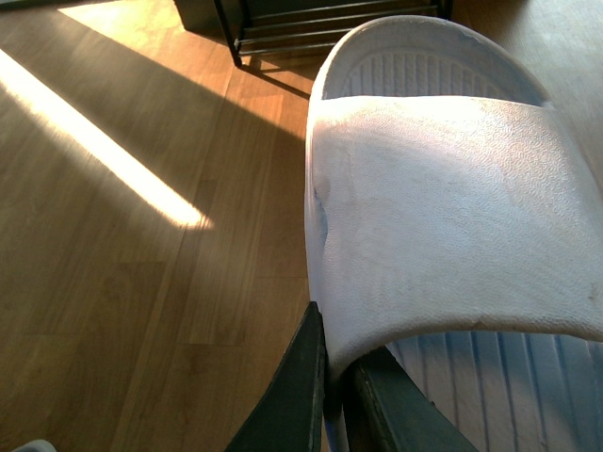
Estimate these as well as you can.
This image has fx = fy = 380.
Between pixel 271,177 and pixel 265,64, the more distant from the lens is pixel 265,64.
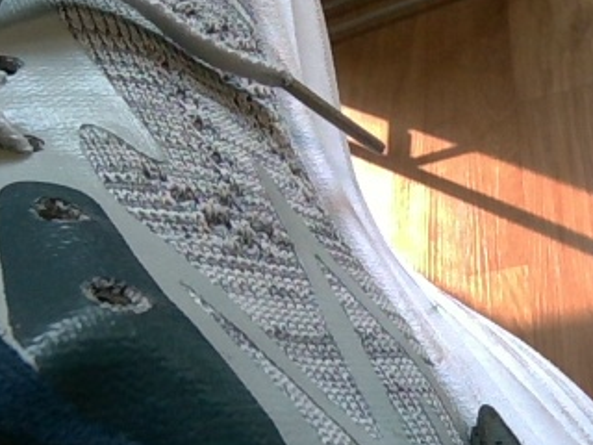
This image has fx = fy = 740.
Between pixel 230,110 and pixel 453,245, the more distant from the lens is pixel 453,245.
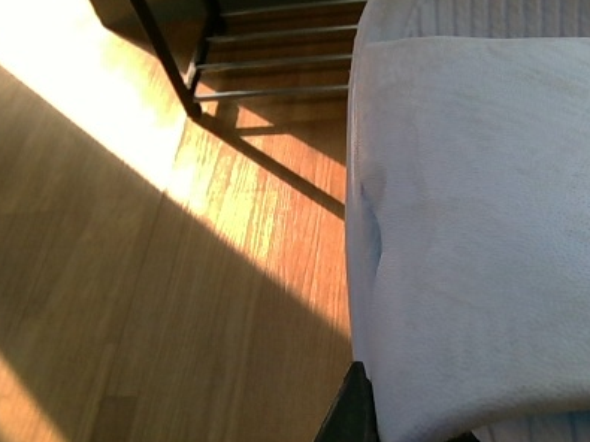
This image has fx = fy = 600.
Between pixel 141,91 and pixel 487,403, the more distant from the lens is pixel 141,91.
